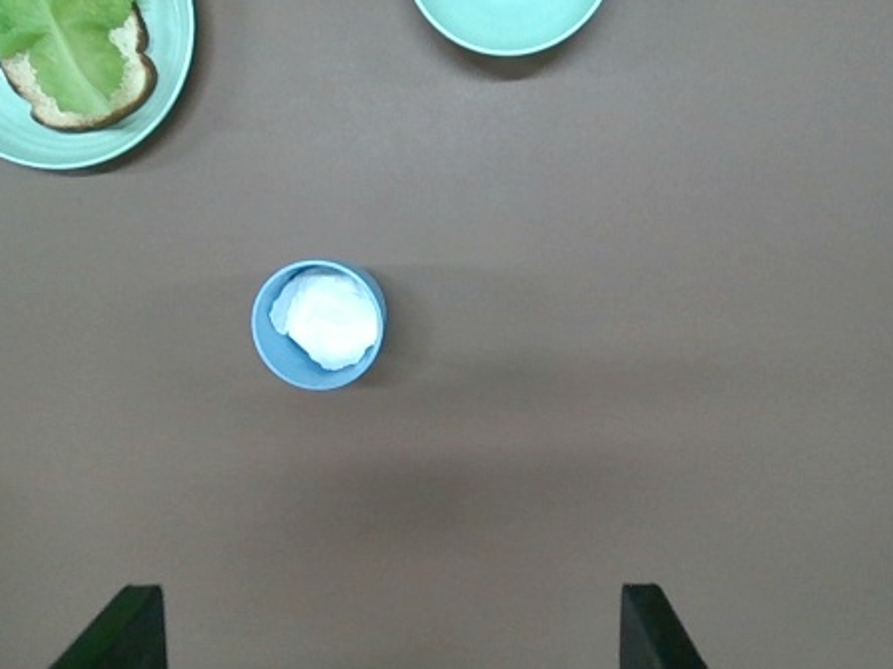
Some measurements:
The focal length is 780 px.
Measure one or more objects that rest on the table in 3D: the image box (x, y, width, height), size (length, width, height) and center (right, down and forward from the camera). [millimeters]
1. small blue bowl: [251, 259, 136, 131], [86, 81, 77], [-80, -10, 526] mm

